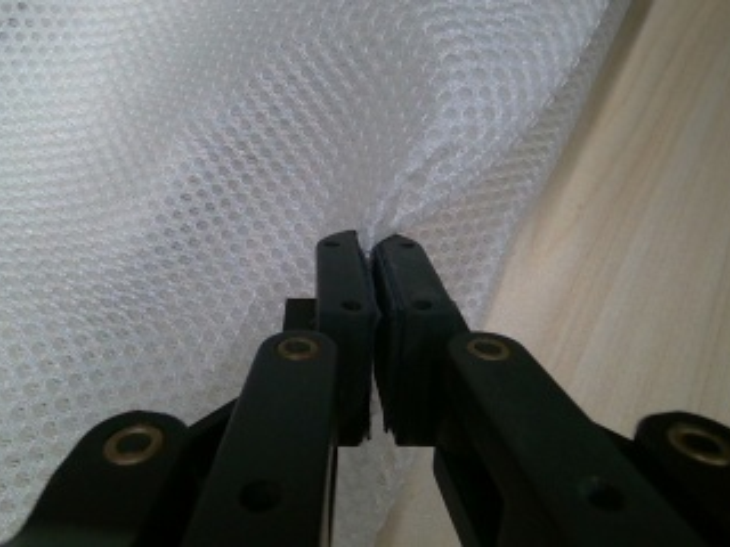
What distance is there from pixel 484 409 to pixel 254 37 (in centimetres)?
11.4

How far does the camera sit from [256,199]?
11.8 centimetres

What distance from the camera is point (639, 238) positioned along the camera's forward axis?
0.487 feet

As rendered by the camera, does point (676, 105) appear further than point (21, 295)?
Yes

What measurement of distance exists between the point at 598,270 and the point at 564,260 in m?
0.010

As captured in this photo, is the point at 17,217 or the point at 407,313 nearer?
the point at 407,313

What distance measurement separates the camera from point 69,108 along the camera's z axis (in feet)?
0.415

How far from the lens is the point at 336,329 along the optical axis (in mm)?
81

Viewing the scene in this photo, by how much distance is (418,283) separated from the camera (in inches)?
3.43

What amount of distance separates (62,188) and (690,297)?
17.2cm

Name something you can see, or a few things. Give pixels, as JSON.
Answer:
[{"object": "mesh", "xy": [133, 172]}]

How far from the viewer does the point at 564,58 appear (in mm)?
110

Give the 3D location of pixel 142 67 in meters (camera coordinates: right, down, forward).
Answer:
(-0.062, -0.057, 0.133)

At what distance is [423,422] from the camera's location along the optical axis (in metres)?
0.081

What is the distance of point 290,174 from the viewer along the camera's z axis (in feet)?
0.388

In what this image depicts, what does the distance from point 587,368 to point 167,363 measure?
0.107 m

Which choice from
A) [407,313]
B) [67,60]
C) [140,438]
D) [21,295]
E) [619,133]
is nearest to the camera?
[140,438]

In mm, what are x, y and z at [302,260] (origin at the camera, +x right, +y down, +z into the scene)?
(-14, -3, 113)
